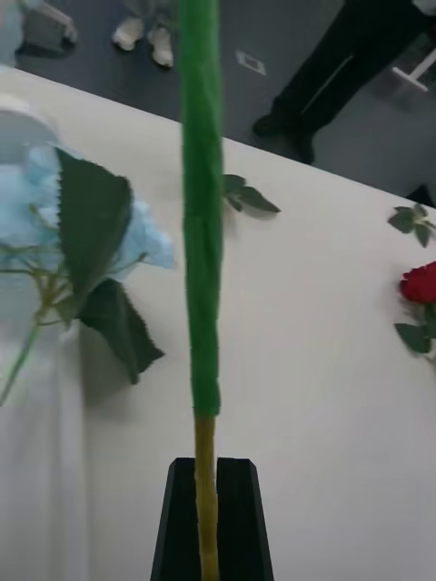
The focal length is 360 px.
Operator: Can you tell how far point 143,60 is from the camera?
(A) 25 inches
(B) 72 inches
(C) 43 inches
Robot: B
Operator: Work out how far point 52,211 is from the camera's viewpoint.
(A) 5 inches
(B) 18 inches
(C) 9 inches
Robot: C
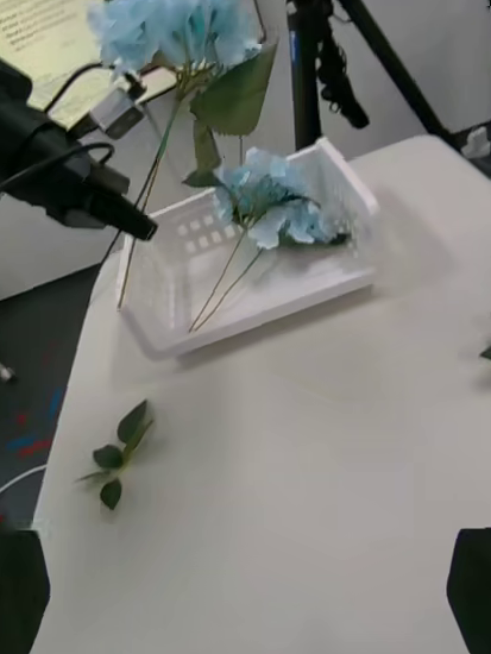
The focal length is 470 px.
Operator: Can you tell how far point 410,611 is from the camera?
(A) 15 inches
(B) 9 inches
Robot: A
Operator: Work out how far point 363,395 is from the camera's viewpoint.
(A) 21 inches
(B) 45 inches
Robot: A
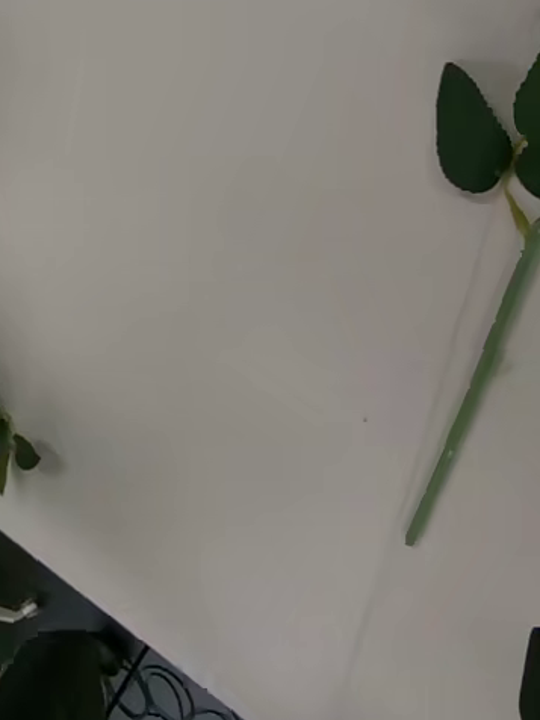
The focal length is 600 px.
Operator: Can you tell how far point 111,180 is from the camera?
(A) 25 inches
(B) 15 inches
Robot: B
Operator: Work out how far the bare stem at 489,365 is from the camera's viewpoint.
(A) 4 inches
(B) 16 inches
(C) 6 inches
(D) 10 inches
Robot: D
